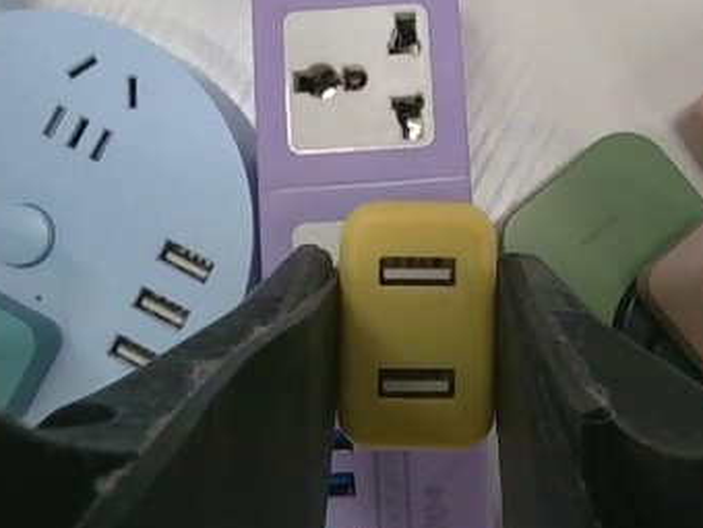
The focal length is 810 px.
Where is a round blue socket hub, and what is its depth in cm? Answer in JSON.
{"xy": [34, 148], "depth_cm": 18.9}
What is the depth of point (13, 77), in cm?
19.1
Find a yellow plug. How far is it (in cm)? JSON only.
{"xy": [416, 259], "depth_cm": 13.2}
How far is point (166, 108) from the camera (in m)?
0.190
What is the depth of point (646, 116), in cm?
21.6
